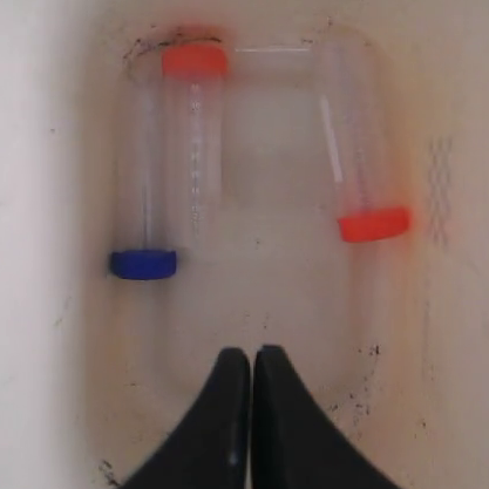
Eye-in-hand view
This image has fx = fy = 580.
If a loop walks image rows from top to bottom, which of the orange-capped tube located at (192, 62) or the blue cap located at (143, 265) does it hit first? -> the orange-capped tube
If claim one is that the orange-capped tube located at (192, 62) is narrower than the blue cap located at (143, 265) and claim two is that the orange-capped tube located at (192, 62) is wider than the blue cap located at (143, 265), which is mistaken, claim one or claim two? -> claim one
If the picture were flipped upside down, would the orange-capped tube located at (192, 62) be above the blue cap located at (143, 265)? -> no
